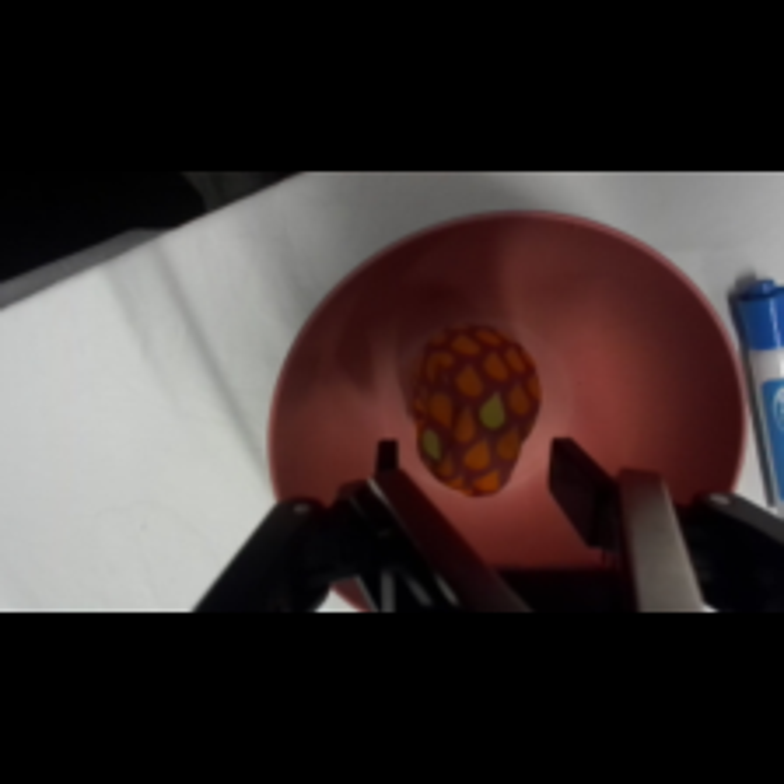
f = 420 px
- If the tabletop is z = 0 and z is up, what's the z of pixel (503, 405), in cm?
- roughly 5.6 cm
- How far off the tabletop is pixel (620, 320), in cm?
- roughly 2.9 cm
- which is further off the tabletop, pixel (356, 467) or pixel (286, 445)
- pixel (286, 445)
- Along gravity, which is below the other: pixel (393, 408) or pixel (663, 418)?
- pixel (393, 408)
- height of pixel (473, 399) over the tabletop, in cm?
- roughly 5.9 cm
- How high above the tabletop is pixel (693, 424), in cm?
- roughly 4.5 cm
